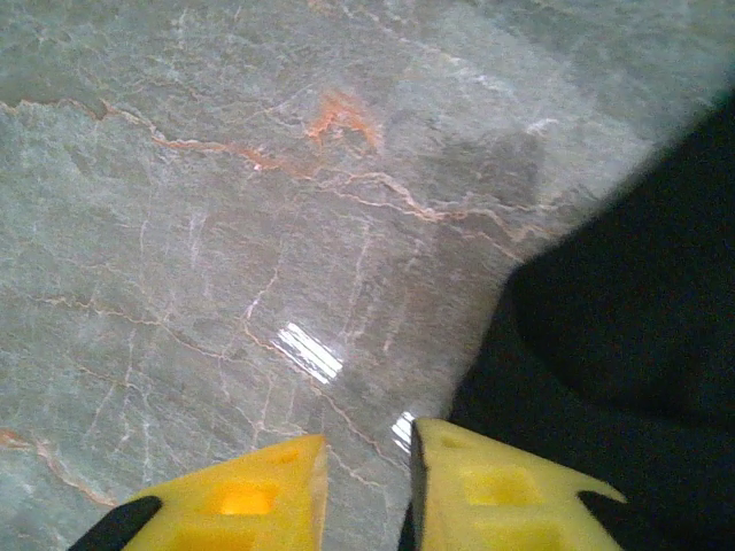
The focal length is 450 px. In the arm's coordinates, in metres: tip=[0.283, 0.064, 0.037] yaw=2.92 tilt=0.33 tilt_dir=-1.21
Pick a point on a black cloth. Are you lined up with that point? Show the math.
Black cloth: at (601, 373)
Where the gripper would land: (387, 387)
Error right in the picture ≈ 0.050 m
Error up in the picture ≈ 0.009 m
Picture right, in the arm's axes = (cos(yaw), sin(yaw)) = (cos(2.92), sin(2.92)) = (-0.976, 0.220)
Picture up, in the arm's axes = (-sin(yaw), cos(yaw)) = (-0.220, -0.976)
Move = error right × picture right + error up × picture up = 0.050 × (-0.976, 0.220) + 0.009 × (-0.220, -0.976) = (-0.051, 0.002) m
New position = tip + move = (0.283, 0.064) + (-0.051, 0.002) = (0.232, 0.066) m
Length of the move = √((-0.051)² + 0.002²) = 0.051 m
Lined up (within 0.02 m)? 0.051 ≥ 0.02, so no
